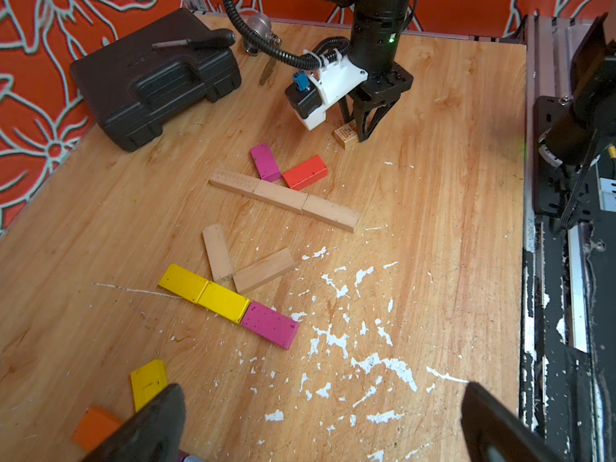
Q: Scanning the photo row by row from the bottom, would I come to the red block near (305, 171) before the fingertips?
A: No.
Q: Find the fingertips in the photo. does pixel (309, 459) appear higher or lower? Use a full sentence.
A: Pixel (309, 459) is lower in the photo.
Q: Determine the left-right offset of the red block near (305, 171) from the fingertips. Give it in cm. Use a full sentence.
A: The TCP must translate sideways to align with the red block near (305, 171), by 2.4 cm to the left.
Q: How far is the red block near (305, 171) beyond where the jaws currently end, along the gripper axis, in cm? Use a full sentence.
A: Measured along the approach axis, the fingertips are short of the red block near (305, 171) by 33.5 cm.
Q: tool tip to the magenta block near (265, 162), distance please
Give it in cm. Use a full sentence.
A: The distance separating the magenta block near (265, 162) from the fingertips is 36.4 cm.
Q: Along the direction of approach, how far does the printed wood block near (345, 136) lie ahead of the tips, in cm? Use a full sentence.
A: The approach-axis offset between the TCP and the printed wood block near (345, 136) is 38.5 cm.
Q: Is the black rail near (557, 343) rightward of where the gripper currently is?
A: Yes
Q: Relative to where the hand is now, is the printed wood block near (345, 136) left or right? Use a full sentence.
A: In the photo, the printed wood block near (345, 136) is found to the right of the gripper.
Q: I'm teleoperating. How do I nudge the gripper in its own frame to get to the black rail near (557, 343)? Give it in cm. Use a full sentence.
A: The TCP reaches the black rail near (557, 343) after a tool-frame translation of 24.7 cm to the right, 13.7 cm down and 15.2 cm forward.
